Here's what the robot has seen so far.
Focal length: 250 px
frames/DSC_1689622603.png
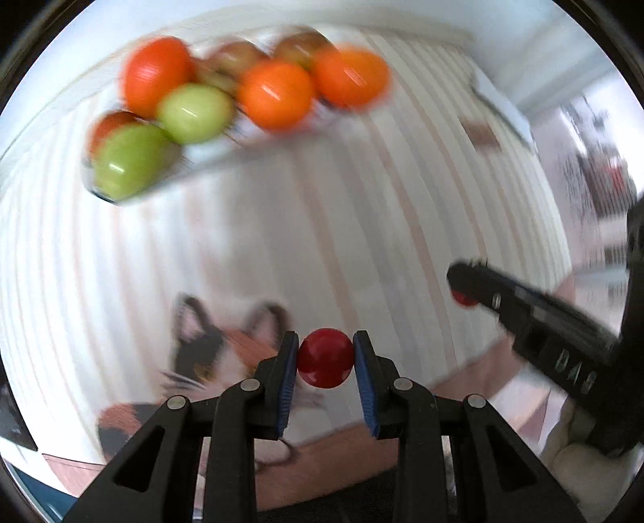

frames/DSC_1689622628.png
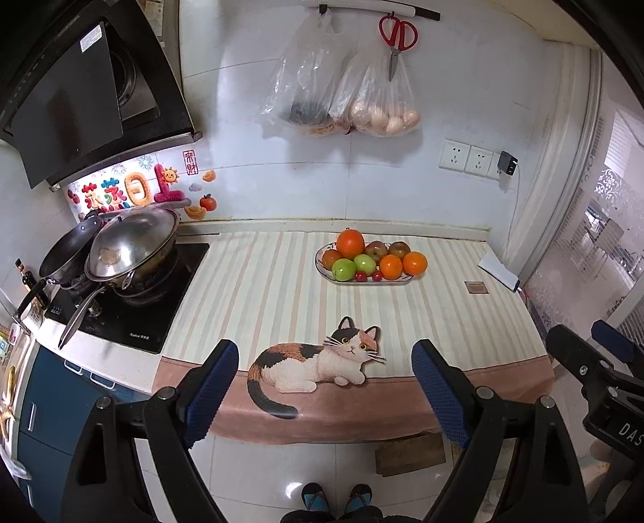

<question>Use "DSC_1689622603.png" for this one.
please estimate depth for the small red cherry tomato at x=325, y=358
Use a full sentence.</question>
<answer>Along the camera's viewing axis, the small red cherry tomato at x=325, y=358 is 11 centimetres out.</answer>
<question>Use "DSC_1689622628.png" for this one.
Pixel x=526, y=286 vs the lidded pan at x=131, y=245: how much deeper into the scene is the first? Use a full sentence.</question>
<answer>Along the viewing axis, pixel x=526, y=286 lies beyond the lidded pan at x=131, y=245 by 24 centimetres.</answer>
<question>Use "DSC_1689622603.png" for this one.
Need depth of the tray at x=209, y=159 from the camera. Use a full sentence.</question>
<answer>The tray at x=209, y=159 has a depth from the camera of 19 centimetres.</answer>
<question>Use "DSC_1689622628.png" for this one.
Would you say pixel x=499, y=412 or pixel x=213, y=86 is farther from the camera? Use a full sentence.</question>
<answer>Looking at pixel x=499, y=412 and pixel x=213, y=86, the one further back is pixel x=213, y=86.</answer>
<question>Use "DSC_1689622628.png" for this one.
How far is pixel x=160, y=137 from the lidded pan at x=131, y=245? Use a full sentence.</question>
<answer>The vector from pixel x=160, y=137 to the lidded pan at x=131, y=245 has a length of 29 centimetres.</answer>
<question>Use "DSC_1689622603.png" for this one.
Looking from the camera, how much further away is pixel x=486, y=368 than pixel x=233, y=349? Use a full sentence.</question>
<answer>The distance from the camera to pixel x=486, y=368 exceeds that to pixel x=233, y=349 by 4 centimetres.</answer>
